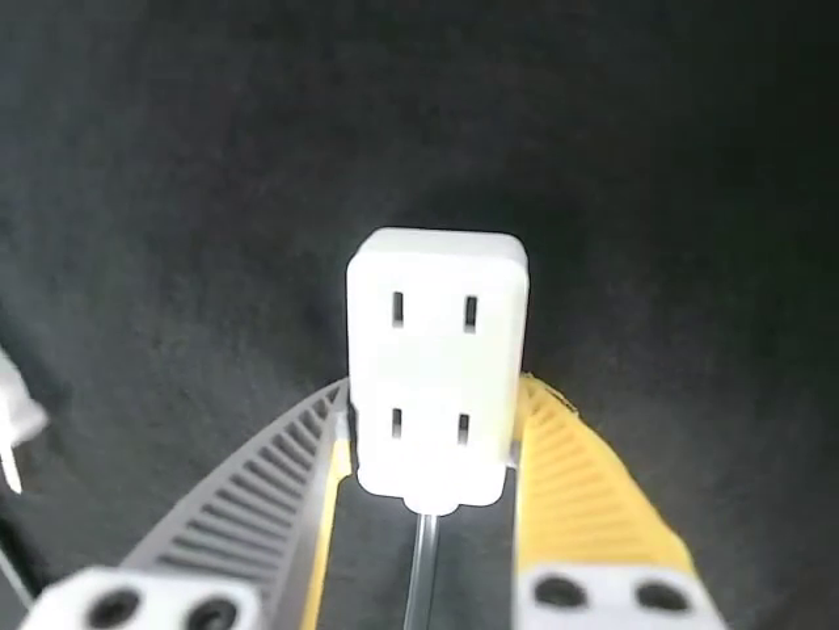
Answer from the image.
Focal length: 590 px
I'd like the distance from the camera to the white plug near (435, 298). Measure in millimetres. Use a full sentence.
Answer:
Seen from the camera, the white plug near (435, 298) lies at a depth of 101 millimetres.
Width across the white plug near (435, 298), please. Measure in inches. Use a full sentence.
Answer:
Measured across, the white plug near (435, 298) comes to 1.2 inches.
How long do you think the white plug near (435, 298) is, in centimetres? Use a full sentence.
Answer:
In real life, the white plug near (435, 298) is about 5.6 centimetres long.
